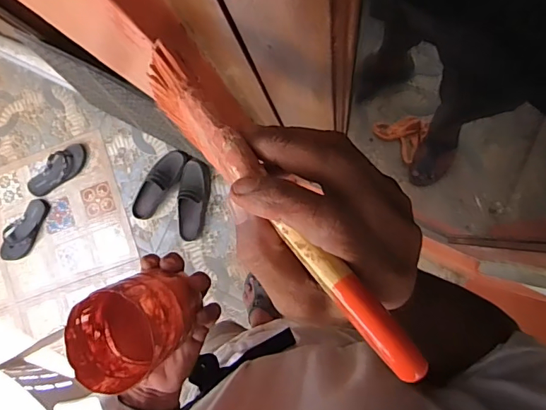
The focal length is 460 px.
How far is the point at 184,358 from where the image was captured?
1.606 feet

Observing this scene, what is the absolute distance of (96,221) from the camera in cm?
164.1

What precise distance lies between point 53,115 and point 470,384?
1687 millimetres

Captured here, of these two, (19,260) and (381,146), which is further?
(19,260)

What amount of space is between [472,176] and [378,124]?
345mm

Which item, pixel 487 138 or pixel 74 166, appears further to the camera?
pixel 74 166

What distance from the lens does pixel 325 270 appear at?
0.201 meters

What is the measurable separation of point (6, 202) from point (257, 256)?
68.54 inches

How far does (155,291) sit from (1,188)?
157.4 centimetres

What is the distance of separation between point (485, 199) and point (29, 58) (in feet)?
5.502

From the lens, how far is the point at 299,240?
211 millimetres

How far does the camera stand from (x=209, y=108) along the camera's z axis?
8.95 inches

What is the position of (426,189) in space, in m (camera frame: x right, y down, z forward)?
(0.512, -0.051, 1.531)

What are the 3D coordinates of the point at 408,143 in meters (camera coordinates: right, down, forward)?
(0.430, -0.194, 1.455)

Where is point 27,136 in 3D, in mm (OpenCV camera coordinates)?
(-902, -251, 1689)

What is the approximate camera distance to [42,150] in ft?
5.469

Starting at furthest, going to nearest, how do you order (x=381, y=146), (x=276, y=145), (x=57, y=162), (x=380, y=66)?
(x=57, y=162)
(x=381, y=146)
(x=380, y=66)
(x=276, y=145)

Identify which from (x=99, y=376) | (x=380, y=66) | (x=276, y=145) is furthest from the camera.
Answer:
(x=380, y=66)

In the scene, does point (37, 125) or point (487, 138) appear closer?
point (487, 138)

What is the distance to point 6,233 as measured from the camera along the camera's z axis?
1.645m

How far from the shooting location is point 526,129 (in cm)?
135.0

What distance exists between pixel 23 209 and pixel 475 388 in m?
1.693

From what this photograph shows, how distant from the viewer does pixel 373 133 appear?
1470mm
